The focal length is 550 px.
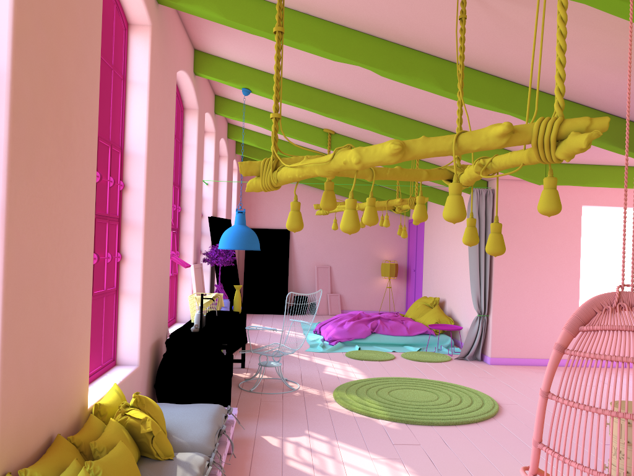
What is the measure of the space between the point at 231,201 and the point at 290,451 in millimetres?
7909

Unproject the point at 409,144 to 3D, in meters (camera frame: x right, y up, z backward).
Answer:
(0.41, 0.44, -2.45)

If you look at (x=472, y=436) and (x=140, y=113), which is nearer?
(x=140, y=113)

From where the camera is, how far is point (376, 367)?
8.14 metres

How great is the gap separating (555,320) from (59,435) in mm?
7784

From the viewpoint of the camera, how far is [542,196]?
2.44 metres

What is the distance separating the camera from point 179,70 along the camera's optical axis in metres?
5.89

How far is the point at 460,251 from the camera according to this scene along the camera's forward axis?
405 inches

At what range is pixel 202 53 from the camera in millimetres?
6724

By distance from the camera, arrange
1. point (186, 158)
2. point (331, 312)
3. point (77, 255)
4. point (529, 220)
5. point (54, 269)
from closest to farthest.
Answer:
point (54, 269)
point (77, 255)
point (186, 158)
point (529, 220)
point (331, 312)

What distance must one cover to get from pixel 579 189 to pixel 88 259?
309 inches

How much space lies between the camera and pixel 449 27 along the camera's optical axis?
167 inches

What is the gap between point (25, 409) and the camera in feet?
8.39

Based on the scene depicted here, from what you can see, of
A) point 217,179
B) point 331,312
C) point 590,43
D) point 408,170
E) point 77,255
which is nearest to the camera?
point 77,255

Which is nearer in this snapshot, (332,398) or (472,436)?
(472,436)

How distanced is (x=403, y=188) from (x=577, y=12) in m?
7.42

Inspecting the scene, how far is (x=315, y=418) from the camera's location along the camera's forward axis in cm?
563

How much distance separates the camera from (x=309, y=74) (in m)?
6.37

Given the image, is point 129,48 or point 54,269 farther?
point 129,48

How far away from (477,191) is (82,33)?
684 centimetres

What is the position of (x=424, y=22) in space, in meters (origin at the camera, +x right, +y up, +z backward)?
(0.84, 1.73, -4.29)

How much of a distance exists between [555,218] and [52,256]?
25.8ft

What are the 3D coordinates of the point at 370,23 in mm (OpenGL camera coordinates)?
(447, 1842, -4580)
